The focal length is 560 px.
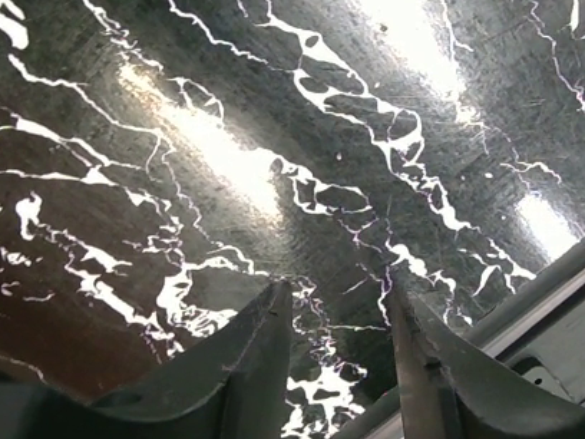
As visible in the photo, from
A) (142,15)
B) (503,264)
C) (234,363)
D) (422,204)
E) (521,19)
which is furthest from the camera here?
(503,264)

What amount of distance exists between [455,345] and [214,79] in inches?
7.36

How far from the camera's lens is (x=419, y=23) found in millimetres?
256

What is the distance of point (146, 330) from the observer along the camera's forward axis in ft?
1.003

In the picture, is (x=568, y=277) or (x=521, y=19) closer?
(x=521, y=19)

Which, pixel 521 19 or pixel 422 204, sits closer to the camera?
pixel 521 19

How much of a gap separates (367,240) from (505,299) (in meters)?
0.106

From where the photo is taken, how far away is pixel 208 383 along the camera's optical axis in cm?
8.3

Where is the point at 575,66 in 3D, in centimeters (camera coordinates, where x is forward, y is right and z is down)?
(27.7, 14.7, -7.9)

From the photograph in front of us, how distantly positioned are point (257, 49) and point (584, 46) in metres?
0.166

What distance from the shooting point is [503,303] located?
339mm

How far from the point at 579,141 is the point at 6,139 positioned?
0.937 ft

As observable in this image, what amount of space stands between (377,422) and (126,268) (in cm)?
19.5

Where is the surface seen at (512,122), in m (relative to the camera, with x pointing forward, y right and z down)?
(0.285, 0.116, -0.051)

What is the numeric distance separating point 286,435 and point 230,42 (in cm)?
24.2

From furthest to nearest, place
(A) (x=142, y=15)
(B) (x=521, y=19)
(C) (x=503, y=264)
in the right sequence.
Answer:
(C) (x=503, y=264)
(B) (x=521, y=19)
(A) (x=142, y=15)

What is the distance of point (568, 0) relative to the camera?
261mm

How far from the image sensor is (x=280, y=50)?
252 millimetres

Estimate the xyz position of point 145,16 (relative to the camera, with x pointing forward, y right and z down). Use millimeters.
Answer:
(239, -60, -84)

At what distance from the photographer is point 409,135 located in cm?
27.9

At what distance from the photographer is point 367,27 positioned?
254mm

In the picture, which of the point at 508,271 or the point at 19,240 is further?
the point at 508,271

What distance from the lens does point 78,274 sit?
285mm
